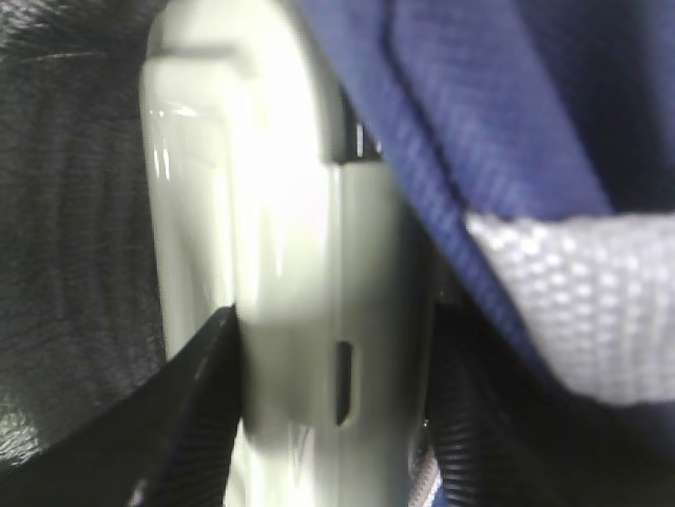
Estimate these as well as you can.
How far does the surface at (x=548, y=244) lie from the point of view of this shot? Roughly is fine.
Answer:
7 cm
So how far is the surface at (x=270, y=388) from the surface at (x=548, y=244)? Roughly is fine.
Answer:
6 cm
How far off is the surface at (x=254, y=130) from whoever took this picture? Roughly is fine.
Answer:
10 cm
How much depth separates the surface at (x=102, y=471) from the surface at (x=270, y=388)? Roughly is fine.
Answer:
4 cm
